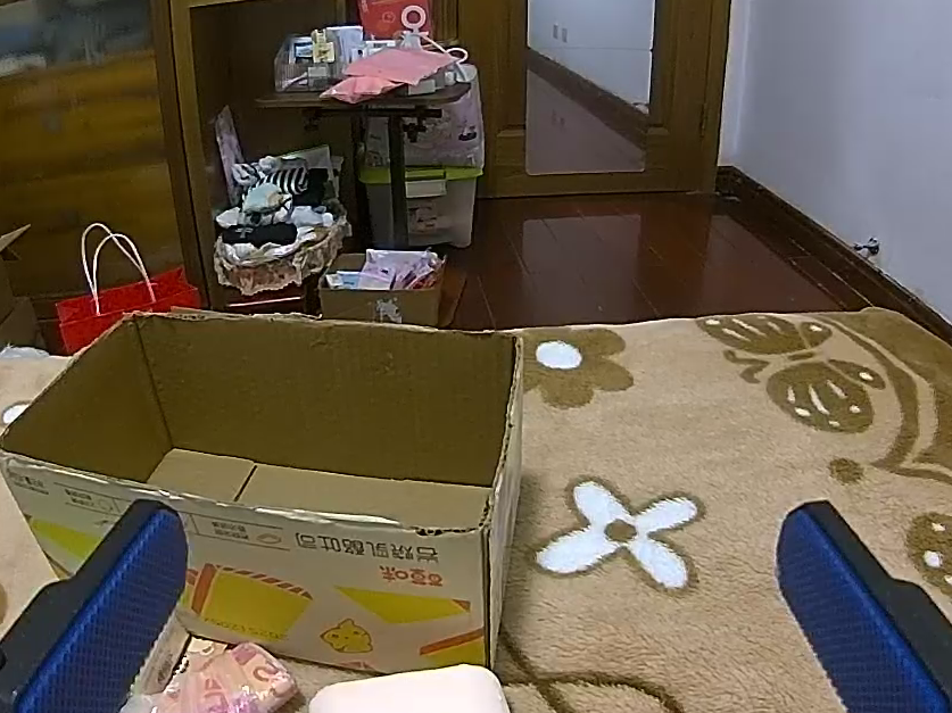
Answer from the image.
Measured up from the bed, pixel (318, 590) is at 2.5 in.
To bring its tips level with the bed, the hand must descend 8.0 in.
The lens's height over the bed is 11.8 in.
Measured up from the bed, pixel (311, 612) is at 1.8 in.
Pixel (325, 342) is 3.7 in above the bed.
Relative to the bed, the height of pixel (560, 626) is 0.0 in.
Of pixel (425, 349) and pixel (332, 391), pixel (332, 391) is lower.
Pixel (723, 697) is 0.0 in above the bed.
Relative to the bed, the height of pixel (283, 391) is 2.3 in.
